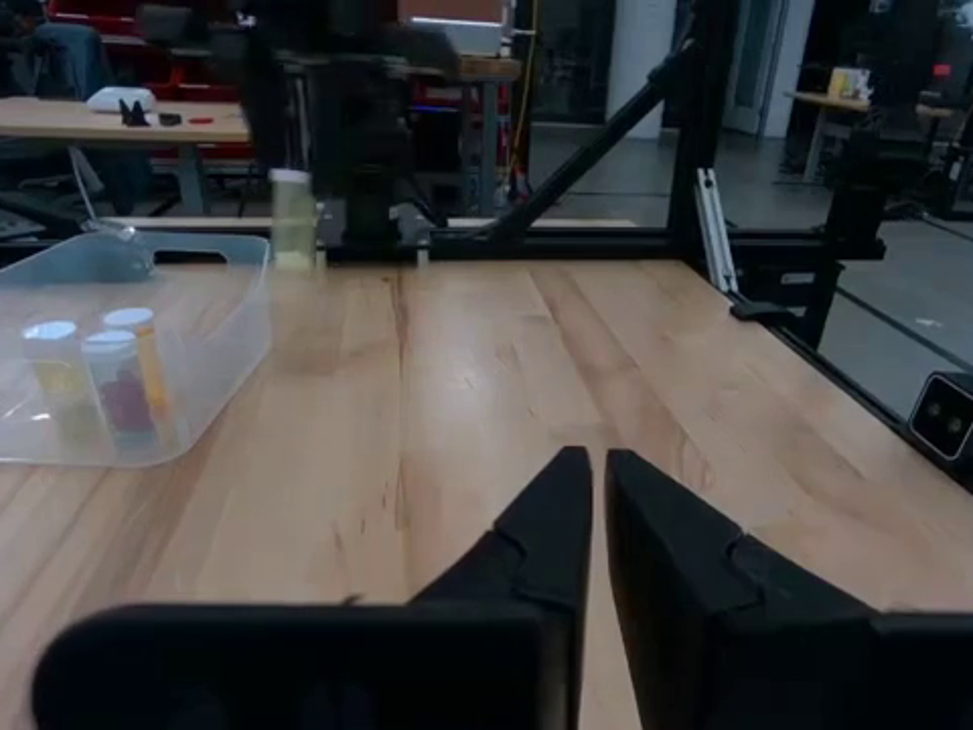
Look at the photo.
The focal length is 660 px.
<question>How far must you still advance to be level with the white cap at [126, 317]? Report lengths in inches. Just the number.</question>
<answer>10.9</answer>
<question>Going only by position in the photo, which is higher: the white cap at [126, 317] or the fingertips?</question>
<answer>the white cap at [126, 317]</answer>
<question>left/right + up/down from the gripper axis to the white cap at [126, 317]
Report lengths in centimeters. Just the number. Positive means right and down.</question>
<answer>(-26.2, 4.6)</answer>
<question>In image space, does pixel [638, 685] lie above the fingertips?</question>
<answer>no</answer>
